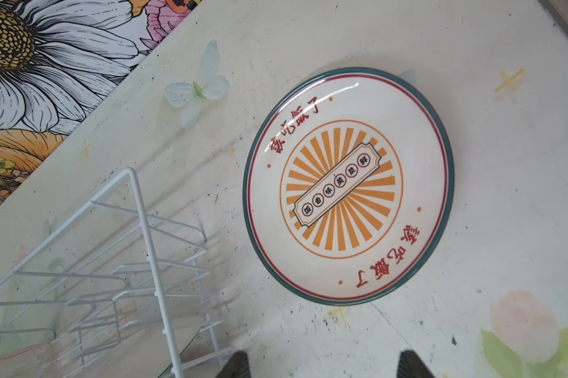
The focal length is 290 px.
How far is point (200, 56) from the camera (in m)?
0.385
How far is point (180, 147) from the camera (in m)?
0.380
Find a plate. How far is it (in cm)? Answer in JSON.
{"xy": [349, 180], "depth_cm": 26.8}
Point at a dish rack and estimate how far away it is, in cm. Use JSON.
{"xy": [87, 297], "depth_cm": 42.0}
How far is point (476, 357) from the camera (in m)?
0.216
